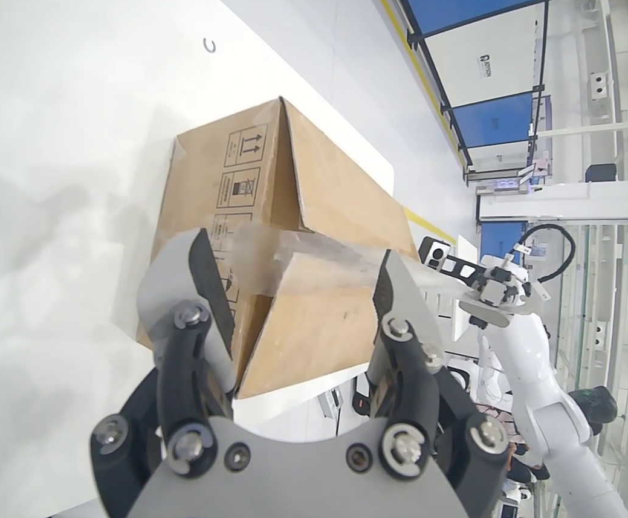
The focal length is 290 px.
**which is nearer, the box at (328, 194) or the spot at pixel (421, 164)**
box at (328, 194)

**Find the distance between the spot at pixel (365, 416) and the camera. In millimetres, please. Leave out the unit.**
2180

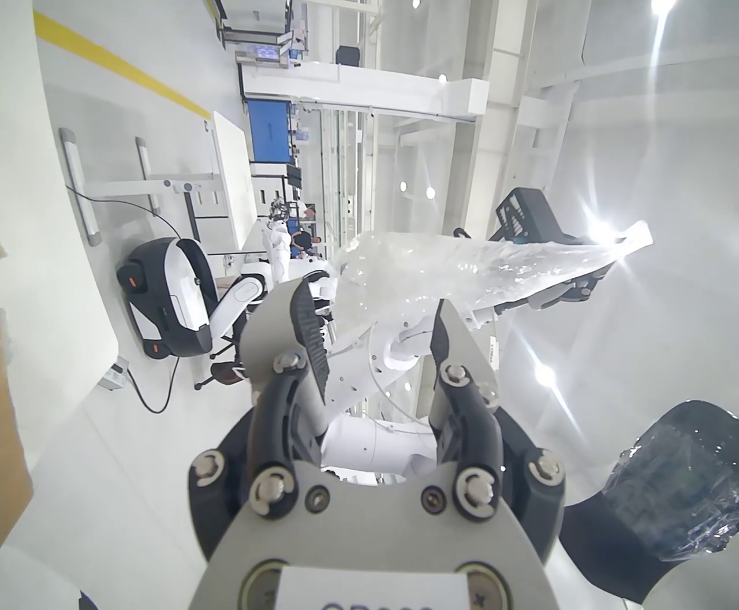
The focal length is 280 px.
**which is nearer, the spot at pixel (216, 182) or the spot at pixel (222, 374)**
spot at pixel (216, 182)

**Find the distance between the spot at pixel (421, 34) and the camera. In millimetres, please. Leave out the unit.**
5132

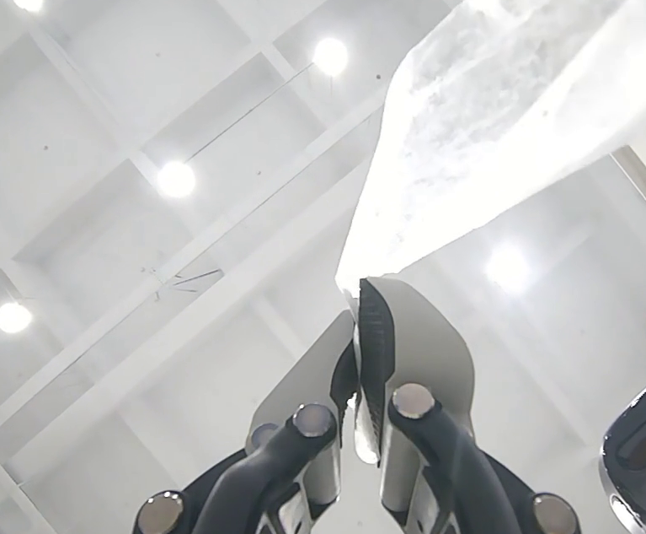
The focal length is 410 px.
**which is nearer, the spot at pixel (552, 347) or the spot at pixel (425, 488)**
spot at pixel (425, 488)

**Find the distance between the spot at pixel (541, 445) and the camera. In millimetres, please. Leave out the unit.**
3426

